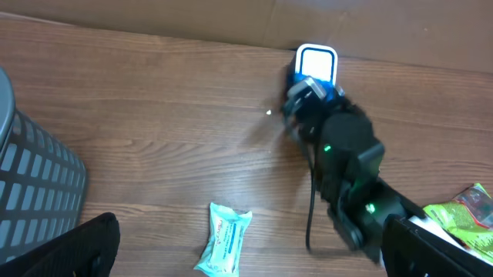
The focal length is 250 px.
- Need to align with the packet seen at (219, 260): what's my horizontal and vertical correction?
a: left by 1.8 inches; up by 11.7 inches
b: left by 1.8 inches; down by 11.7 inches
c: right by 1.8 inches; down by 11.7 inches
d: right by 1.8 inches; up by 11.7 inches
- b
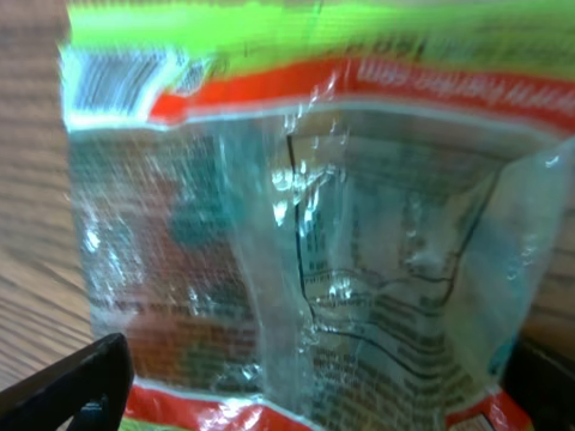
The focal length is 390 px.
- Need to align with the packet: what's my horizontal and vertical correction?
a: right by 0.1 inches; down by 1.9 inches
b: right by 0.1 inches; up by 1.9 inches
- b
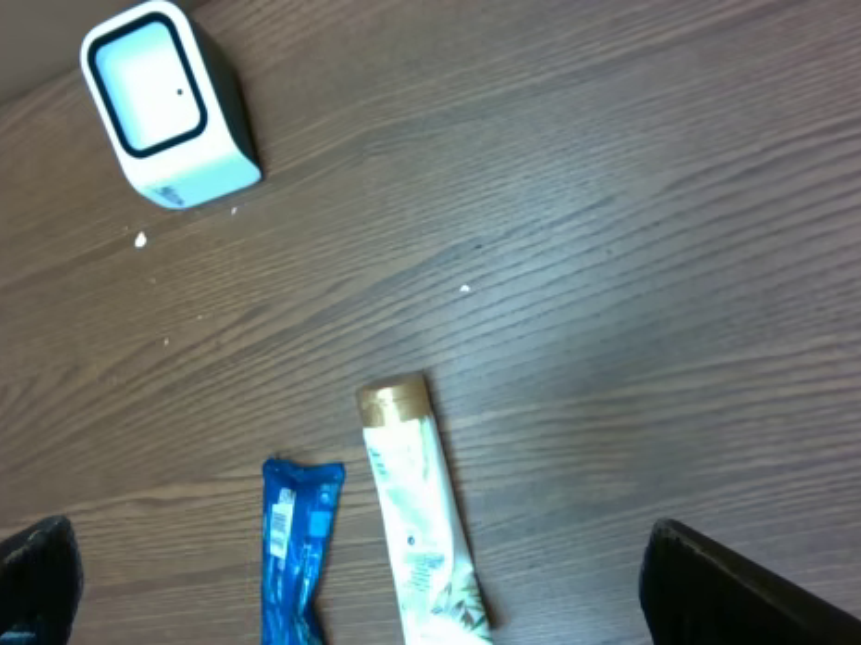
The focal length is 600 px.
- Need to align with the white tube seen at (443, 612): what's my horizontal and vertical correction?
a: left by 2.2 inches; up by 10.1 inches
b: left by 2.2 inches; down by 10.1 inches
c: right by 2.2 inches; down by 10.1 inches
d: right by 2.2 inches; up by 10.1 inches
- c
